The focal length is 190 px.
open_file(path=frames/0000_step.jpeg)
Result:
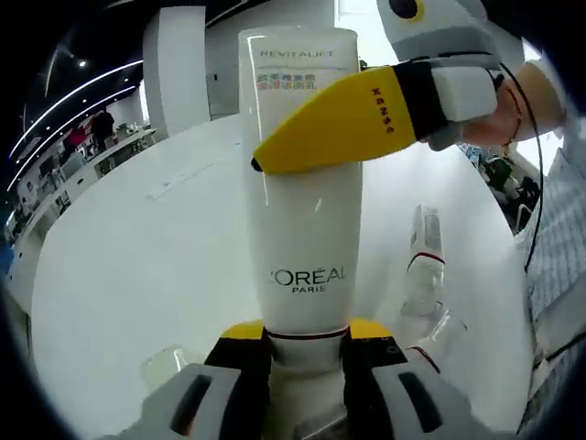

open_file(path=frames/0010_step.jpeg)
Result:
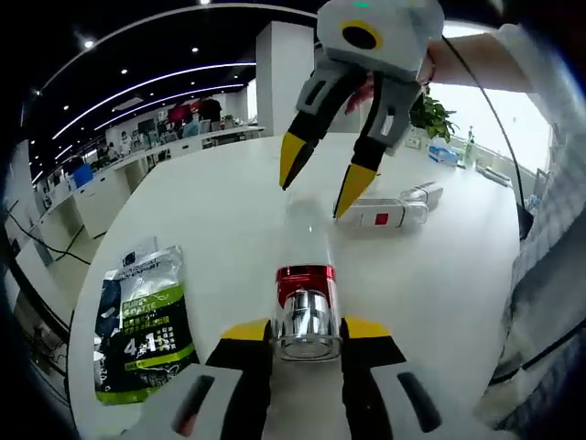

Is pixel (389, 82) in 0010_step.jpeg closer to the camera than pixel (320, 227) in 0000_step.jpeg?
no

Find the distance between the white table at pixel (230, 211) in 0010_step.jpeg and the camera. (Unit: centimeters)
roughly 26 centimetres

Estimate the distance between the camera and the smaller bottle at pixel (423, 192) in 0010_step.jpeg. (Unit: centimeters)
roughly 24 centimetres

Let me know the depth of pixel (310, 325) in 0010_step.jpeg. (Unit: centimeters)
roughly 9 centimetres

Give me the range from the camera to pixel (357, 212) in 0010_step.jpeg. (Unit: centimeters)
roughly 20 centimetres

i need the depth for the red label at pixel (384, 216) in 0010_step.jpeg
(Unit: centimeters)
roughly 21 centimetres

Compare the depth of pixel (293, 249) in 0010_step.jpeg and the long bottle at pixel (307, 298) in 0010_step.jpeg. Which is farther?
pixel (293, 249) in 0010_step.jpeg

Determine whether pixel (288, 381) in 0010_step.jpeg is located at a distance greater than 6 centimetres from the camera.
yes

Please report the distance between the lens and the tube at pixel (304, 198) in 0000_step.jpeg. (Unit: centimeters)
roughly 6 centimetres

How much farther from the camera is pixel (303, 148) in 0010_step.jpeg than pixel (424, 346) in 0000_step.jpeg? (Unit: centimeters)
5 centimetres

